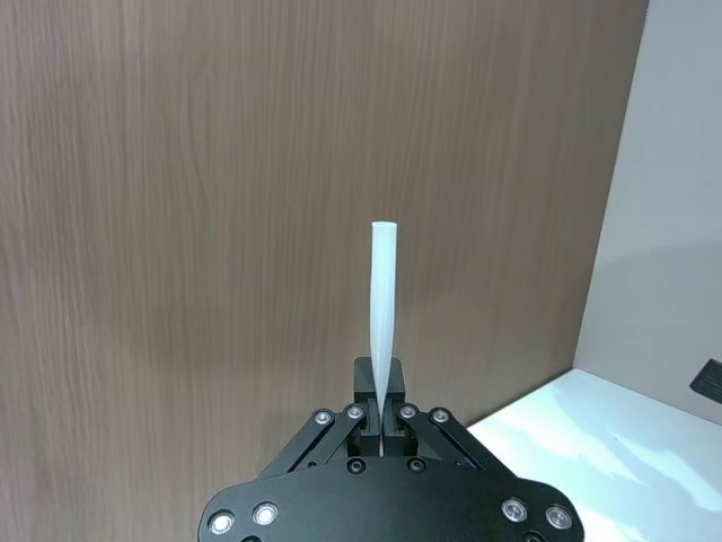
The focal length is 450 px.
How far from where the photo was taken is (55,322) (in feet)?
0.82

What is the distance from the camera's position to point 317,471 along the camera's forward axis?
0.444ft

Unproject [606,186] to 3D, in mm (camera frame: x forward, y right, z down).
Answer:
(689, 385, -135)

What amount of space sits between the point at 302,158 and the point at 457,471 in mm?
252

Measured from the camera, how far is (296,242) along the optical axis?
1.124 ft

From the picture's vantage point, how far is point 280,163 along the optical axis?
31.6 cm

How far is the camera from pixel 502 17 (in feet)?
1.42

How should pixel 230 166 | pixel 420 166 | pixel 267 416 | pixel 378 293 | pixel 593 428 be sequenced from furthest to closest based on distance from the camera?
pixel 593 428 → pixel 420 166 → pixel 267 416 → pixel 230 166 → pixel 378 293

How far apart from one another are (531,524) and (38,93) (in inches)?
10.93

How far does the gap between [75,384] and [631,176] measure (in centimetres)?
75.0

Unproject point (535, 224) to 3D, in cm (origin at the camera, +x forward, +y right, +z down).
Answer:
(57.4, 22.8, -6.4)

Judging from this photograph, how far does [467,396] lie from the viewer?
57.4 centimetres

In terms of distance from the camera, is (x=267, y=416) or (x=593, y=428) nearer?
(x=267, y=416)

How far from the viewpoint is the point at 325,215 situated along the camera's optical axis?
354 mm

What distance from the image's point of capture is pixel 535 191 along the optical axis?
1.815 feet

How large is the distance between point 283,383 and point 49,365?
0.17 m

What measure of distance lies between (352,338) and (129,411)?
191mm

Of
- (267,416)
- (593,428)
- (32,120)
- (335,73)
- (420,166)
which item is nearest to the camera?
(32,120)

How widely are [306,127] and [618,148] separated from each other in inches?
22.65

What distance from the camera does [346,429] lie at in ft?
0.50

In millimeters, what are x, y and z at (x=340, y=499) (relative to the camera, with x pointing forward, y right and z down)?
(126, -6, 65)

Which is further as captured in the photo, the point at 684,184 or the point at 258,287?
the point at 684,184

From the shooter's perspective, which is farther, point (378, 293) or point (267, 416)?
point (267, 416)
